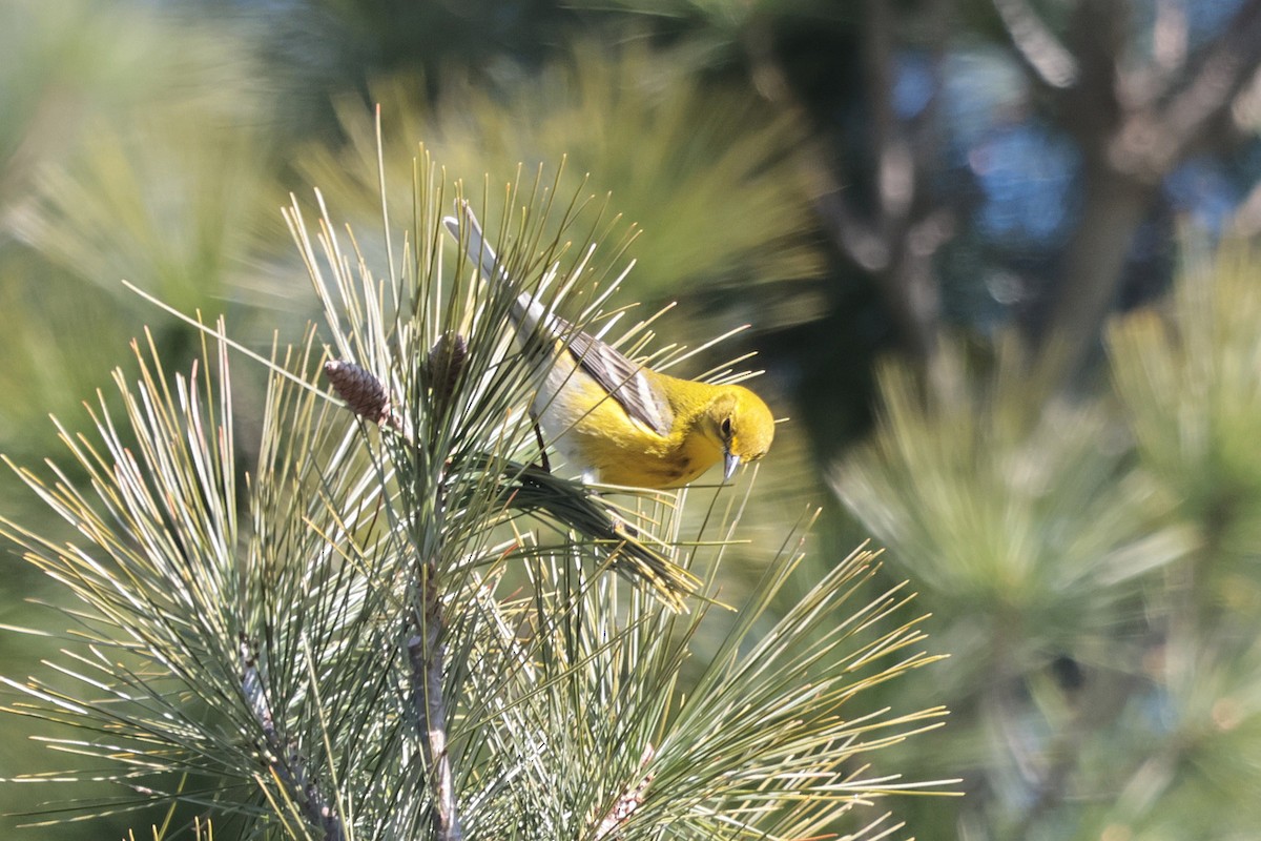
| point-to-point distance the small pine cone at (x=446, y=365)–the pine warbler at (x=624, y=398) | 143 millimeters |
